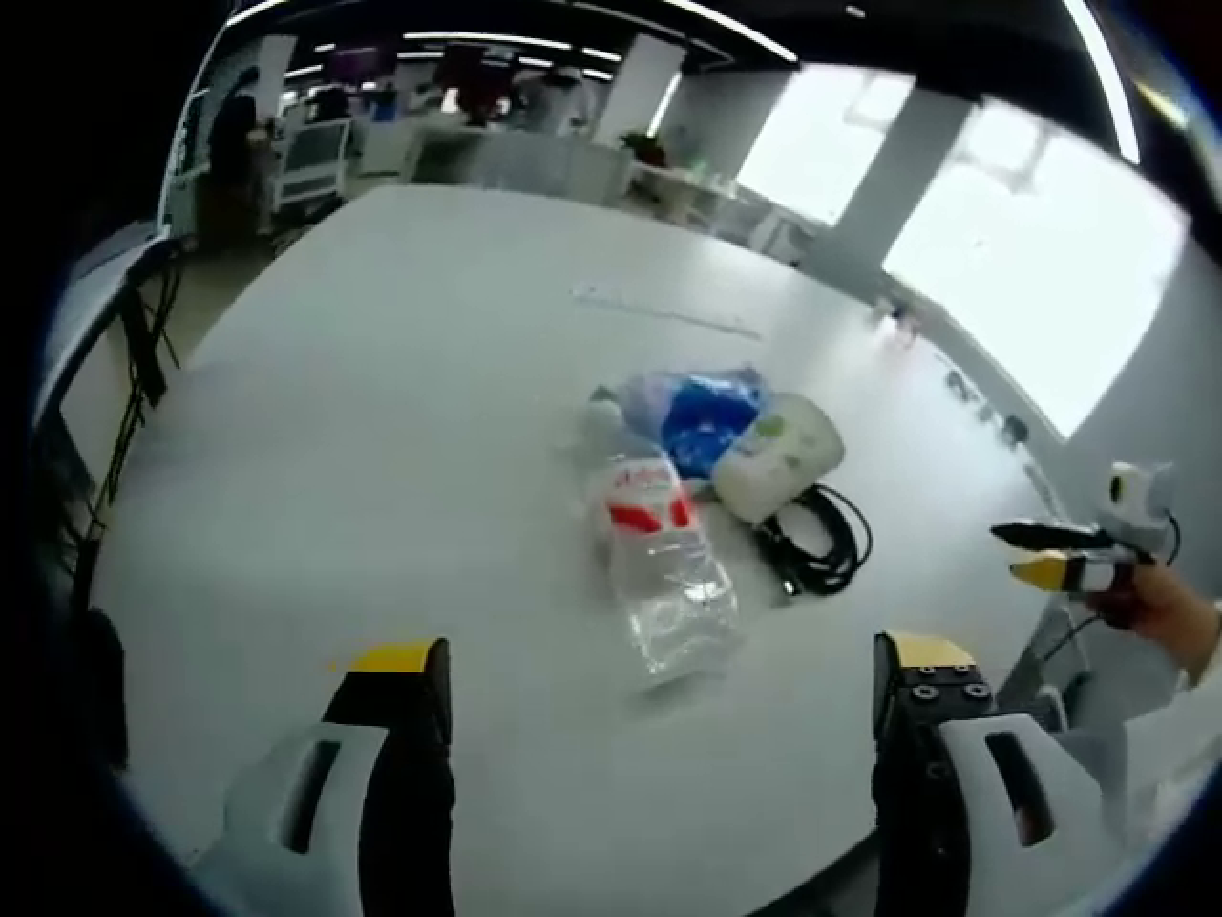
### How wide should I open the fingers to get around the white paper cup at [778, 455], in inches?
2.3 in.

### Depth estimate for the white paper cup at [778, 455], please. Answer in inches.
10.2 in.

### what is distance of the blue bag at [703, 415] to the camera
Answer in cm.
31.6 cm.

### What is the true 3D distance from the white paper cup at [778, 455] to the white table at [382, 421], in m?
0.276 m.

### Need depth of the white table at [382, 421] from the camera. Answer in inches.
9.5 in.

